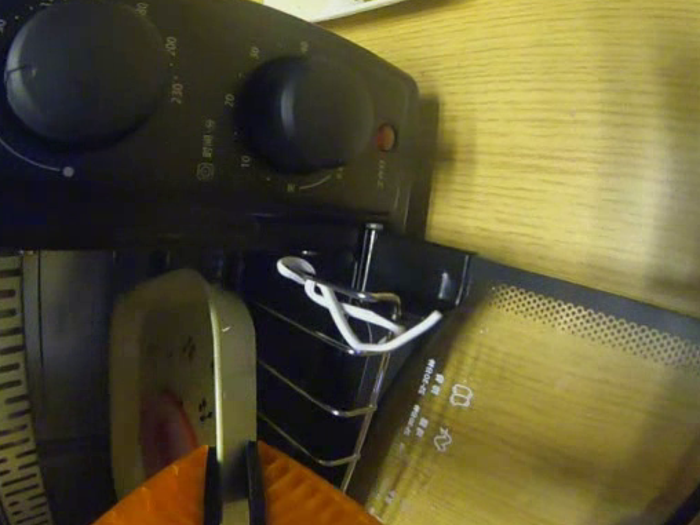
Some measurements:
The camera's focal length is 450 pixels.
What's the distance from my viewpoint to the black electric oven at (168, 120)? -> 4 in
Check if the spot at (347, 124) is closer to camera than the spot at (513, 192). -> yes
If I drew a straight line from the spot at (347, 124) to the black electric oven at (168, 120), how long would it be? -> 2 in
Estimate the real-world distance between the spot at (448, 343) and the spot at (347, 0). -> 7 in
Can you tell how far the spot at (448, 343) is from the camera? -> 6 in
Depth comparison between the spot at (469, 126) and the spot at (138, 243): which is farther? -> the spot at (469, 126)
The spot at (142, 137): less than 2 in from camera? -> no
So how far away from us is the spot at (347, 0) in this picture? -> 7 in
